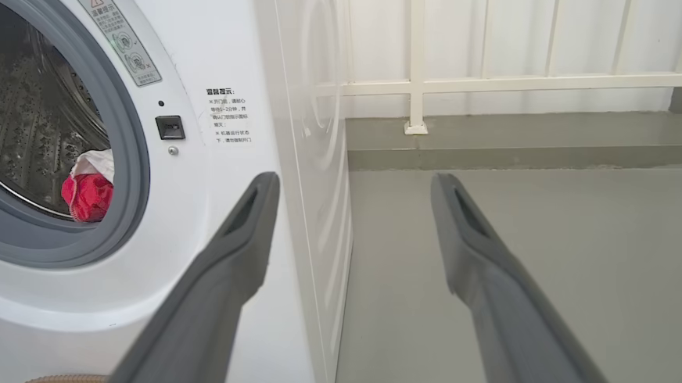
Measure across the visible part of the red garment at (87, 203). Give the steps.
Actual size: about 6.0 cm
Edge pixels: (87, 174), (87, 221)
Size in pixels = 221 - 174 = 47 px
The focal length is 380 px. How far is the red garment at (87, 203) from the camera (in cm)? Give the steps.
Depth = focal length * actual size / size in pixels = 380 * 6.0 / 47 = 48.5 cm
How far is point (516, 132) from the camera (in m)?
1.270
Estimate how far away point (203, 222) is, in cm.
37.1
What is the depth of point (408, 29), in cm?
125.4
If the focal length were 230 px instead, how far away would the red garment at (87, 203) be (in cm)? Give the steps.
Depth = focal length * actual size / size in pixels = 230 * 6.0 / 47 = 29.4 cm
